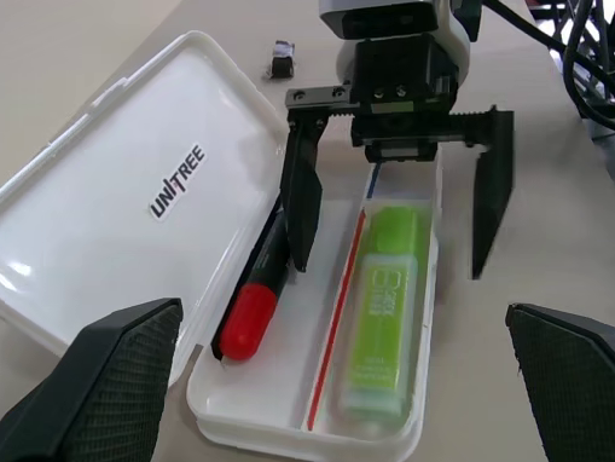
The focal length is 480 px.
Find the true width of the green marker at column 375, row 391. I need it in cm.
2.5 centimetres
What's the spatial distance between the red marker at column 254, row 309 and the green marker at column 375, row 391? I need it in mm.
63 millimetres
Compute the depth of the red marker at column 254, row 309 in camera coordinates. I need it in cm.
20.5 centimetres
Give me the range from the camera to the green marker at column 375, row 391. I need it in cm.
17.8 centimetres
